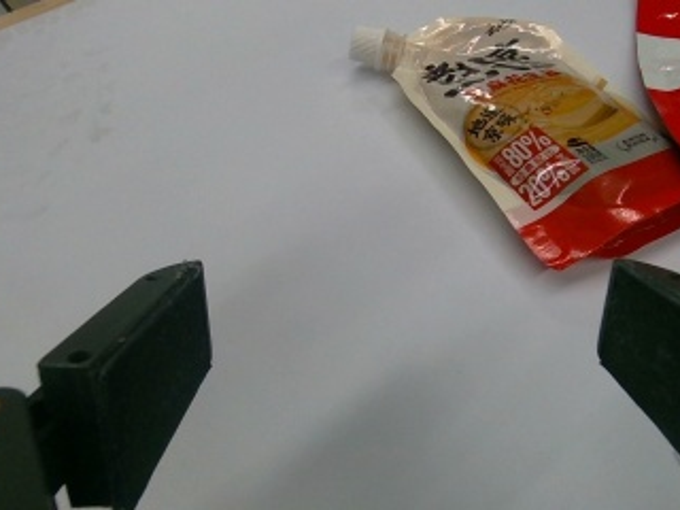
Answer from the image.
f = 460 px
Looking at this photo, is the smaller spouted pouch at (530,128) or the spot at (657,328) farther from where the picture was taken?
The more distant is the smaller spouted pouch at (530,128).
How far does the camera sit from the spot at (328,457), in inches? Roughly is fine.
About 5 in.
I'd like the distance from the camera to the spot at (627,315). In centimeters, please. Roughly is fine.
It's 8 cm away.
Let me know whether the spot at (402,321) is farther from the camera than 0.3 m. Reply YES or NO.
NO
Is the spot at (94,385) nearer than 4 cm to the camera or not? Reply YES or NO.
NO
